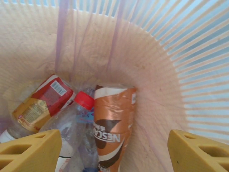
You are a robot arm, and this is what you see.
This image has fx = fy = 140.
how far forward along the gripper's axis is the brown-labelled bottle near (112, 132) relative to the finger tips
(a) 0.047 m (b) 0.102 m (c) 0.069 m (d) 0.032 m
c
